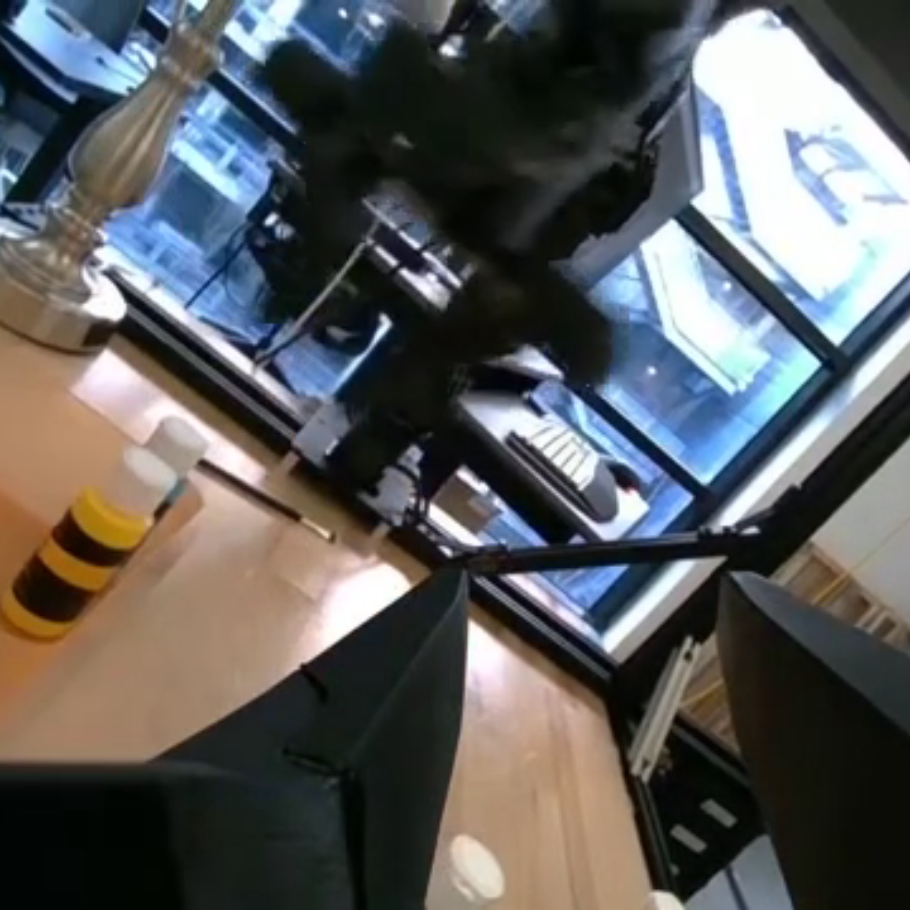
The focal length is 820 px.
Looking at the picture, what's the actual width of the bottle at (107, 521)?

33 millimeters

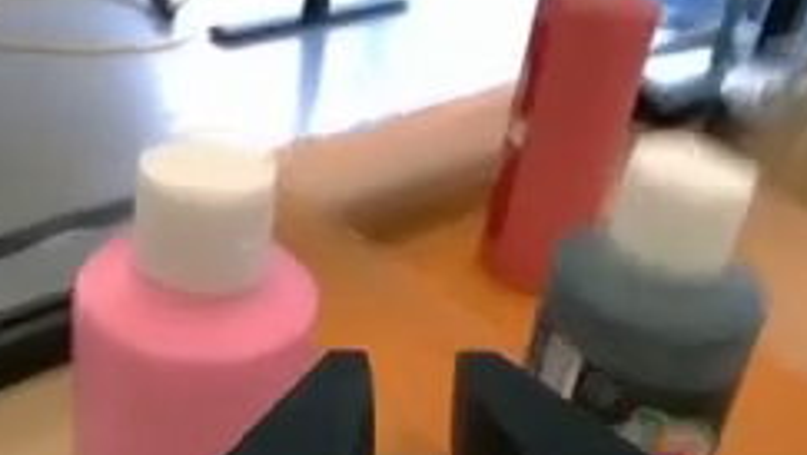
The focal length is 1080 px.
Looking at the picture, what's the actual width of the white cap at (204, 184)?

26 millimeters

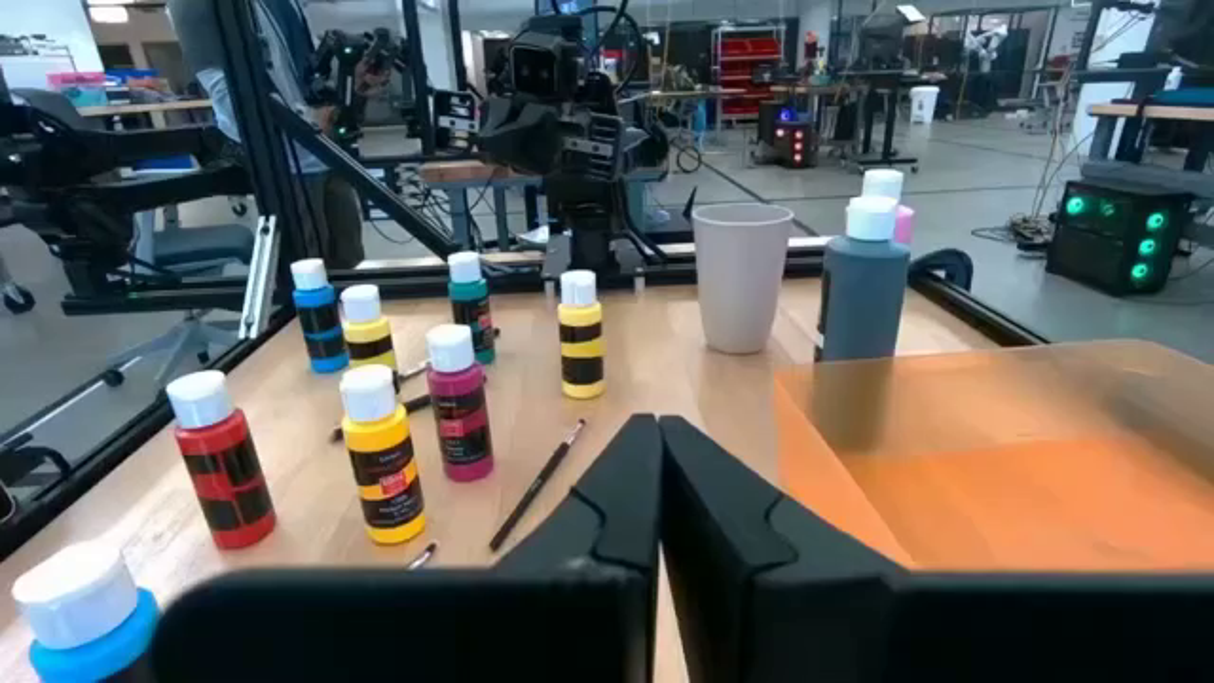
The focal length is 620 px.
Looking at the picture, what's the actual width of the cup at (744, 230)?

71 millimeters

